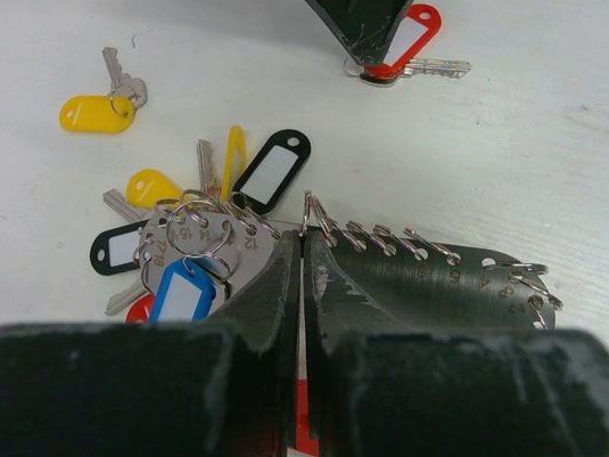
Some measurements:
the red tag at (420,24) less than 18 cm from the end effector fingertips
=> Yes
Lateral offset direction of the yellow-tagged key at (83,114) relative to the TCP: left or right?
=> Pretty sure it's left.
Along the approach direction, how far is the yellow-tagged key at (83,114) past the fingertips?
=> 10.6 cm in the pointing direction.
